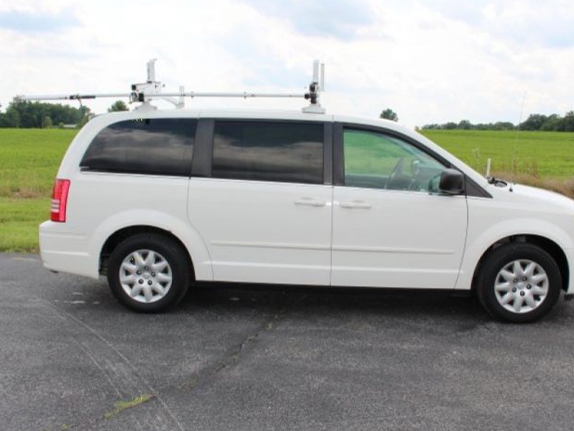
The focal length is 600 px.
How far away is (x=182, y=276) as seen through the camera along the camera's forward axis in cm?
568

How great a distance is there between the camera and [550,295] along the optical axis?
214 inches

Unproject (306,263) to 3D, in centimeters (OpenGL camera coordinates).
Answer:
(18, -44, -554)

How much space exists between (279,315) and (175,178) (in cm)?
162

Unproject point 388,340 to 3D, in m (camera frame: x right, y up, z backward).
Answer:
(0.86, -1.05, -5.07)

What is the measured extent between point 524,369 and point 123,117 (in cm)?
418

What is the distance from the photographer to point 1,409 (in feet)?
12.4

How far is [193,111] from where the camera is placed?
229 inches

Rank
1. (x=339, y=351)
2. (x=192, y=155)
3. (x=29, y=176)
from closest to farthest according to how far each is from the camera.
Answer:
(x=339, y=351) < (x=192, y=155) < (x=29, y=176)

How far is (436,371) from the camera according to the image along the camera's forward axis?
441cm

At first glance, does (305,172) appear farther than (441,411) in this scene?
Yes

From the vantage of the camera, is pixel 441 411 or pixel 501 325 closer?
pixel 441 411

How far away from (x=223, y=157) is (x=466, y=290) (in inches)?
101

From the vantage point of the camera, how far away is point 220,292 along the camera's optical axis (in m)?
6.59

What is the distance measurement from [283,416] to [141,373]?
121 centimetres

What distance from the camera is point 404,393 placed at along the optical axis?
13.2ft

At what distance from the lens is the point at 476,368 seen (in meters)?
4.46

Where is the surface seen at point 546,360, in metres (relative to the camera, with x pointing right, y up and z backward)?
(2.02, -1.13, -4.62)

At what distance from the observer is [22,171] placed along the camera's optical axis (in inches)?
976

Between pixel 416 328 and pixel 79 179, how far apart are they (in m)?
3.40

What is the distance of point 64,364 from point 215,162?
7.12 feet

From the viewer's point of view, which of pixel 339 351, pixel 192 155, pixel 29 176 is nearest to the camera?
pixel 339 351

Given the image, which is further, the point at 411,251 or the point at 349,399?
the point at 411,251
